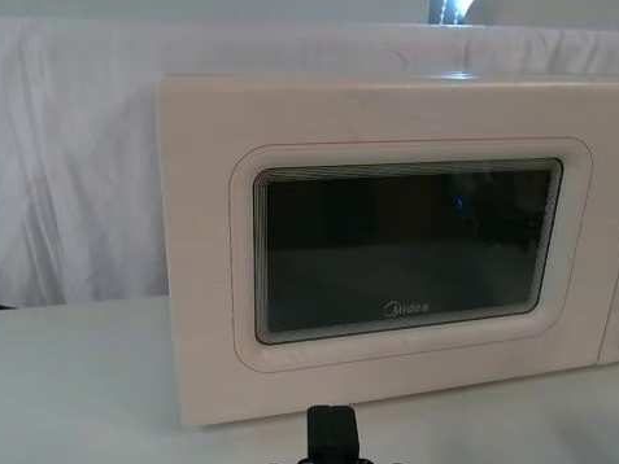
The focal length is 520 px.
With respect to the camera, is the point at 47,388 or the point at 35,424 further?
the point at 47,388

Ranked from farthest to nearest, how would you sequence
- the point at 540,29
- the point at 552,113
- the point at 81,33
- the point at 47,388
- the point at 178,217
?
the point at 540,29 > the point at 81,33 > the point at 47,388 > the point at 552,113 > the point at 178,217

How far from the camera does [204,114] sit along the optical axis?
0.286 meters

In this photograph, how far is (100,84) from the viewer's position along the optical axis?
571 mm

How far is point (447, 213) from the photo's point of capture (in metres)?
0.358

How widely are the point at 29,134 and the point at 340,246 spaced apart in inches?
16.49

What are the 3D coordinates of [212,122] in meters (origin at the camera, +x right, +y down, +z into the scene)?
(-0.055, -0.062, 0.289)

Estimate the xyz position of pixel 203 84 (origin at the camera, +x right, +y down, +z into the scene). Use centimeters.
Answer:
(-5.9, -8.1, 28.4)

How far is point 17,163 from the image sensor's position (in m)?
0.573

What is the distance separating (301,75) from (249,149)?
5.4 centimetres

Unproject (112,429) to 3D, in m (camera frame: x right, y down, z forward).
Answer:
(-0.145, 0.146, 0.373)

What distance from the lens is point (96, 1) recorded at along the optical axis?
730mm

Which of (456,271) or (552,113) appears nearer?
(552,113)

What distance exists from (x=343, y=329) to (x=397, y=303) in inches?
1.73

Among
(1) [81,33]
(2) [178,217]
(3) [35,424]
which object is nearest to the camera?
(2) [178,217]

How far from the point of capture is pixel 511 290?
0.399 metres

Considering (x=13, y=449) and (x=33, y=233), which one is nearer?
(x=13, y=449)

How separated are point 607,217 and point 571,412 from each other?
154mm

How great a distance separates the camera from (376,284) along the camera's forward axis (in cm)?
36.3

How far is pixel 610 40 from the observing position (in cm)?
72.8

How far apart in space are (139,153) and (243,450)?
0.384 metres

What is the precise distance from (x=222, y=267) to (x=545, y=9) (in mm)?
868

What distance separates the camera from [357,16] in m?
0.856
